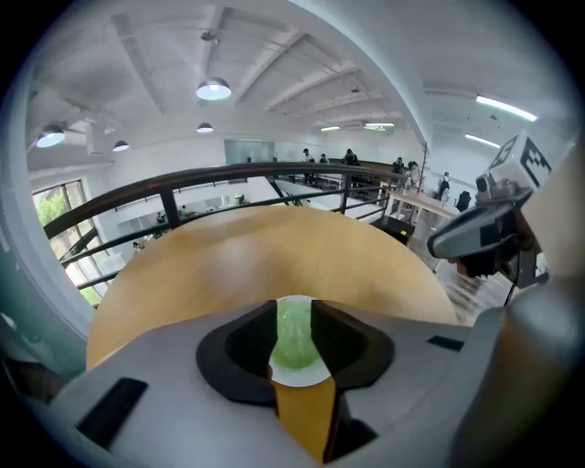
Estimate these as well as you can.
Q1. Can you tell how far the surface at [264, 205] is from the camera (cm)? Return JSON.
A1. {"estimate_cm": 82.1}

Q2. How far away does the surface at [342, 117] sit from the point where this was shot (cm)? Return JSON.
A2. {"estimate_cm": 457.9}

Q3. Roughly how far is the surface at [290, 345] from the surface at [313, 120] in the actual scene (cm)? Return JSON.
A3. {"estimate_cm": 743.1}

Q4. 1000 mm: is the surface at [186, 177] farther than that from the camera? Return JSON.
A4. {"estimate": false}

